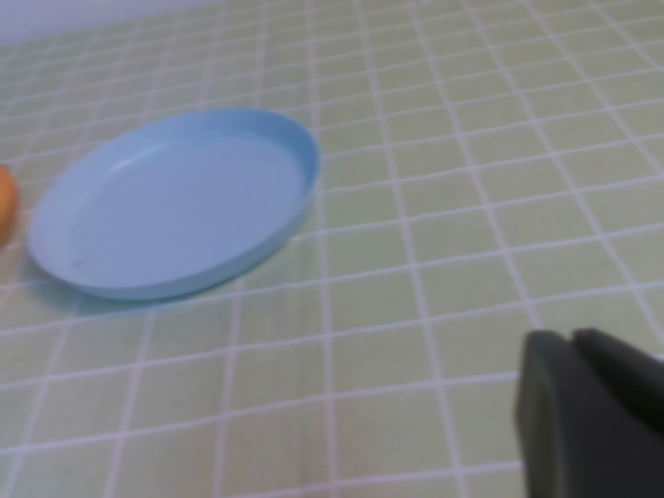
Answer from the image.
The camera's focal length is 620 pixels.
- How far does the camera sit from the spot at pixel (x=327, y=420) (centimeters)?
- About 26.8 centimeters.
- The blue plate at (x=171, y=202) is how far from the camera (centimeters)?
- I'd say 40.4 centimeters.
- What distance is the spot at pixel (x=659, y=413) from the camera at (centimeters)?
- Its depth is about 8.6 centimeters.
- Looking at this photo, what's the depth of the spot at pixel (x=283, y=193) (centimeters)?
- About 39.3 centimeters.
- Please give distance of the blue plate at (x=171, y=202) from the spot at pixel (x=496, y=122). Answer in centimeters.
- It comes to 22.3 centimeters.
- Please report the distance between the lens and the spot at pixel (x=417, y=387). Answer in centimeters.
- 27.5 centimeters or so.
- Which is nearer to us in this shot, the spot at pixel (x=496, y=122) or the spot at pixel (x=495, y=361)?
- Going with the spot at pixel (x=495, y=361).
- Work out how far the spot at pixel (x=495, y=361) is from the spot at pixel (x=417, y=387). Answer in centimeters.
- My estimate is 3.7 centimeters.
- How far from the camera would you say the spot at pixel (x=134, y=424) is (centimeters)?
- Estimated at 28.0 centimeters.
